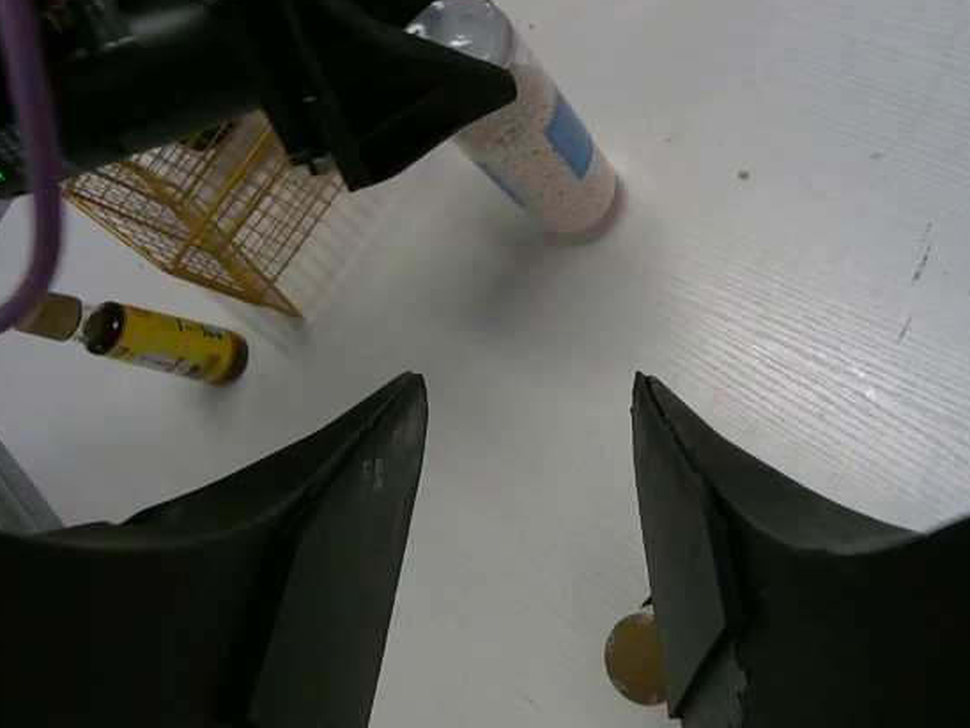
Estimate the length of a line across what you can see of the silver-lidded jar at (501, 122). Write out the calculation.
Real size ≈ 5.6 cm
Opposite edges: (462, 151), (554, 85)
Apparent size = √((554 − 462)² + (151 − 85)²) = 113 px
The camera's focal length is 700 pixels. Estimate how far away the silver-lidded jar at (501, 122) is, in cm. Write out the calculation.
Depth = focal length × real size / apparent size = 700 × 5.6 / 113 = 34.7 cm
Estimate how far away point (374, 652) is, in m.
0.11
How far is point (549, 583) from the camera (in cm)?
39.8
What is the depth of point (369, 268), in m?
0.51
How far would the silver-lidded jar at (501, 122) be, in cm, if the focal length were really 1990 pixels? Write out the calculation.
Depth = focal length × real size / apparent size = 1990 × 5.6 / 113 = 98.6 cm
